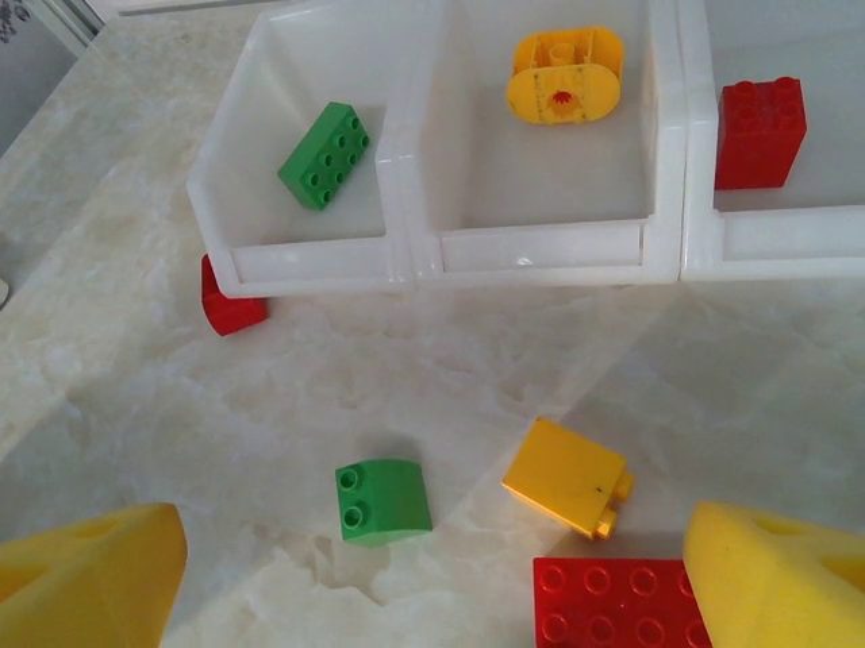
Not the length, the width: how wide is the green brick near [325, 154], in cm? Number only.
3.6

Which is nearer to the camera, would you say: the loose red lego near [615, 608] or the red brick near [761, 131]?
loose red lego

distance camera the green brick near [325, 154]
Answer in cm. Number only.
33.0

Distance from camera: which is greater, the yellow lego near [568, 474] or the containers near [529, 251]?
containers

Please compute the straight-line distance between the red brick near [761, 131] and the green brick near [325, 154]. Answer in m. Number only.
0.235

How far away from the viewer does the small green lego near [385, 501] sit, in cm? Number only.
22.7

